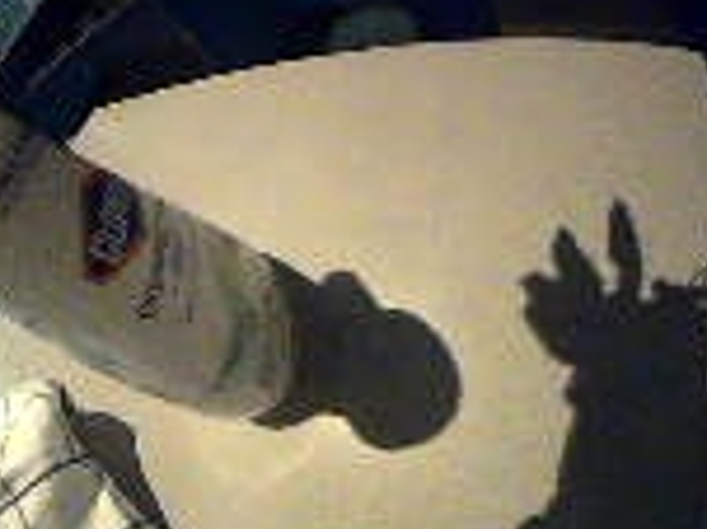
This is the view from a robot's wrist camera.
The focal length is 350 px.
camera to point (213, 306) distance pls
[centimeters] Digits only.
12.6
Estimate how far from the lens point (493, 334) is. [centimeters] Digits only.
14.6
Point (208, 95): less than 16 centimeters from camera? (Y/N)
N
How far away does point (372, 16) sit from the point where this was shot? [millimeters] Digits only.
1065
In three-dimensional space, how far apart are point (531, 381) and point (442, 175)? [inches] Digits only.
4.4
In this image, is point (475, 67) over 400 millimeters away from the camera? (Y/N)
N
